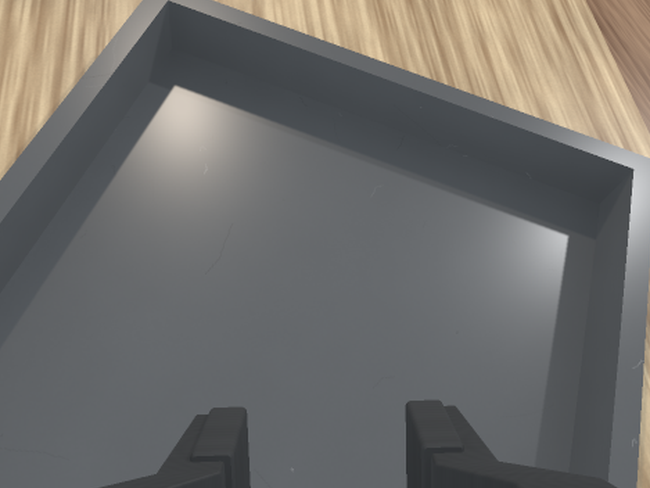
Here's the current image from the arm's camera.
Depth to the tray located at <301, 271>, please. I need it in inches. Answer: 7.0 in.
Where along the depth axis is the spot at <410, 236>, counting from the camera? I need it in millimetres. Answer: 189 mm.
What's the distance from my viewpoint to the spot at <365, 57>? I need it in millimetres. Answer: 196 mm.
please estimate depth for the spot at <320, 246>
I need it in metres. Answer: 0.183 m.
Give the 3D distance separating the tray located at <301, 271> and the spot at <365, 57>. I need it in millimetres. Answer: 72 mm.
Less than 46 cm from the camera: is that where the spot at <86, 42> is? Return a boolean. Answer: True
